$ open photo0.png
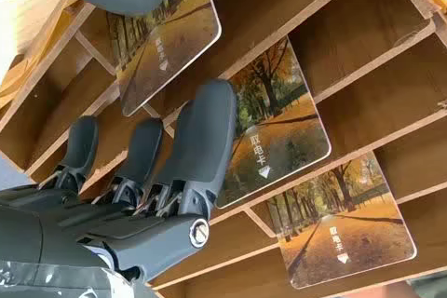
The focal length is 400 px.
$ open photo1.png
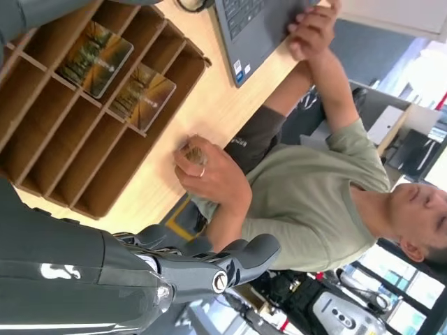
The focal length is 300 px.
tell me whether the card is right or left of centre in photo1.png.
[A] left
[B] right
[A]
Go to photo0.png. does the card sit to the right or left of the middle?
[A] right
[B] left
[A]
